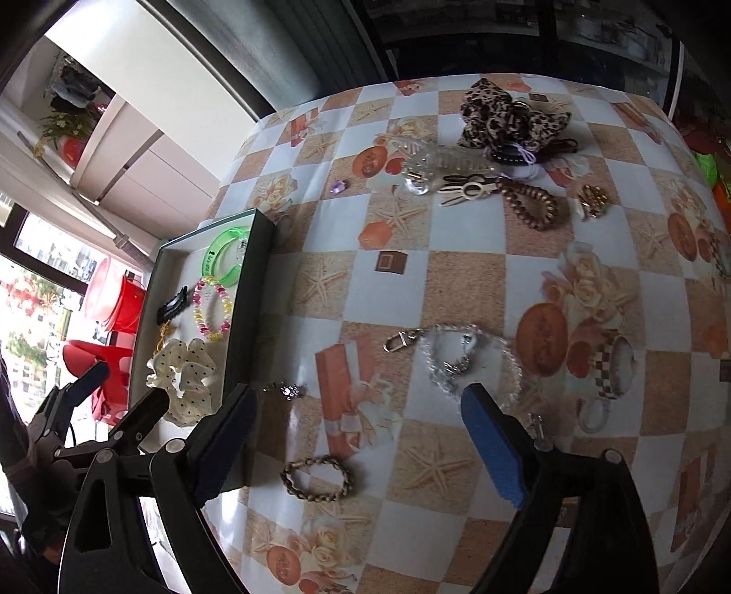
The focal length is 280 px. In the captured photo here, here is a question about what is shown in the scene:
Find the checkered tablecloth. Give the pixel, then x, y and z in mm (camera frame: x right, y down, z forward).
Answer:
[462, 278], at (78, -25, 201)

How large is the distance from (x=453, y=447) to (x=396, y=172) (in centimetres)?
24.9

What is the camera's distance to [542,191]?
0.175 meters

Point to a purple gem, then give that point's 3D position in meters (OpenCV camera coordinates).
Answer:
(339,184), at (-0.020, -0.136, 0.279)

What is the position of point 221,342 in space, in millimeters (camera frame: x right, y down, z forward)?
(-144, 33, 270)

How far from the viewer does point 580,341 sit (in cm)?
15.1

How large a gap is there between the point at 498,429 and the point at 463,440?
10.3 centimetres

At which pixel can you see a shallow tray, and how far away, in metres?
(256, 292), 0.266 metres

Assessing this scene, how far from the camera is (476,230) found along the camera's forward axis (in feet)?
0.679

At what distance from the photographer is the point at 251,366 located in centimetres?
25.2

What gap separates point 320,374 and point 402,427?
0.258 ft

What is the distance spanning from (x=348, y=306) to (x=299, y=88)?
0.423 metres

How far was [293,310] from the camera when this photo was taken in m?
0.252

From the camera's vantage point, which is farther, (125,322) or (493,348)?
(125,322)

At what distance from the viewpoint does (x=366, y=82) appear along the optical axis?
0.499 meters

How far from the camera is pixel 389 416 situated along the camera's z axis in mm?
191

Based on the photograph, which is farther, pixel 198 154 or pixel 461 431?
pixel 198 154

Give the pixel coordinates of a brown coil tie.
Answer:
[530, 203]

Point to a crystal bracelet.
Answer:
(471, 361)

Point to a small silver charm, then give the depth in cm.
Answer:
(286, 390), 22.7 cm

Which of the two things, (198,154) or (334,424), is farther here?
(198,154)

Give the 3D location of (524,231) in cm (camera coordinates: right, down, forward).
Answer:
(13.3, -6.4, 19.1)

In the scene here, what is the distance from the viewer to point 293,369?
0.233 meters
